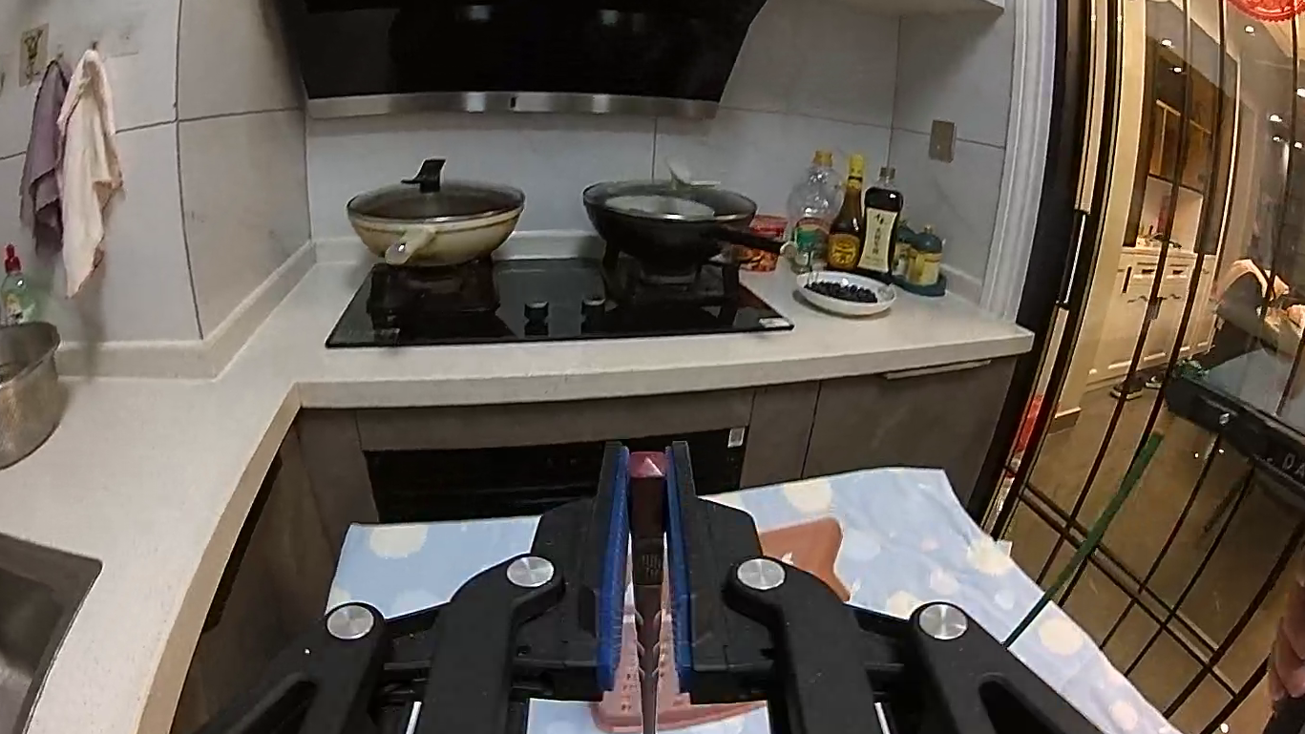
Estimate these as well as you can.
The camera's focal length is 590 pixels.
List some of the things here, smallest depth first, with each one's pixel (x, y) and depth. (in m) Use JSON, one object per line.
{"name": "stainless steel pot", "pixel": [428, 220], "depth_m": 0.867}
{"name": "black wok", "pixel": [669, 227], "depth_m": 0.978}
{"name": "black gas stove", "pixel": [611, 295], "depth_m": 1.071}

